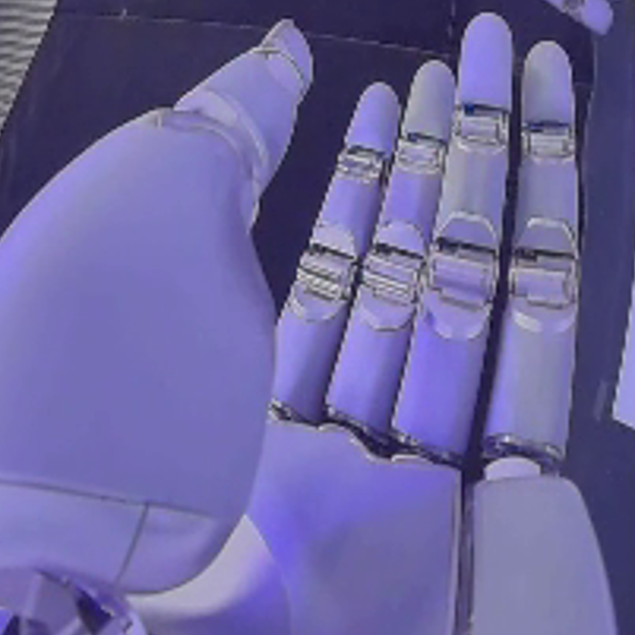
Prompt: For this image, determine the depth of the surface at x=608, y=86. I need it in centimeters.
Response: It's roughly 25.5cm from the lens.

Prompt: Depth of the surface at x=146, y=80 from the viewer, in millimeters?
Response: Roughly 785mm.

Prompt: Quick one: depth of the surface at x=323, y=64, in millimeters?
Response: Around 705mm.

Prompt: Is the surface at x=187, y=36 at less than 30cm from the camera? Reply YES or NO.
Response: NO

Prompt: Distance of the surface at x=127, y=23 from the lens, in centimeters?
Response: Its depth is about 79.5cm.

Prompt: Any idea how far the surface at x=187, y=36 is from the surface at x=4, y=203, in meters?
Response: roughly 0.587m

